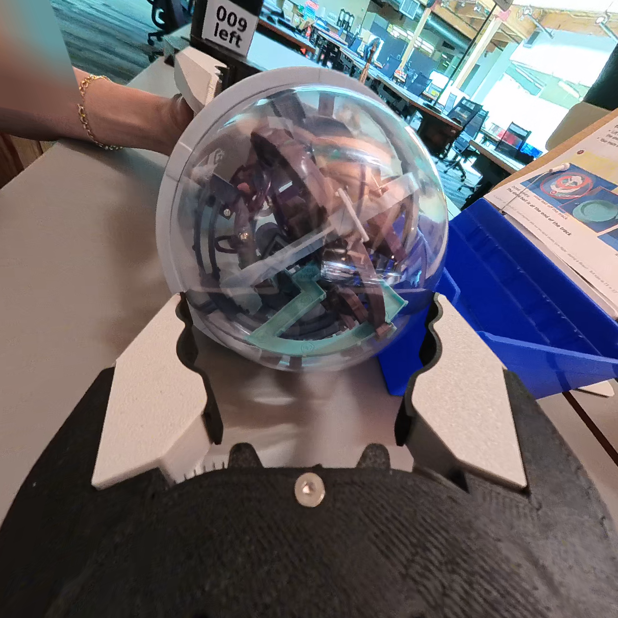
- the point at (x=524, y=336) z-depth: 11.7 inches
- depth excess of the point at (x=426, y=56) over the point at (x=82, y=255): 182.6 inches
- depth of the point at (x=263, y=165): 4.4 inches
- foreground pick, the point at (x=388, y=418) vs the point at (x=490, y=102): the point at (x=388, y=418)
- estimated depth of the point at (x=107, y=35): 106.8 inches
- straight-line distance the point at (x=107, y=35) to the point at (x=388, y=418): 174.7 inches
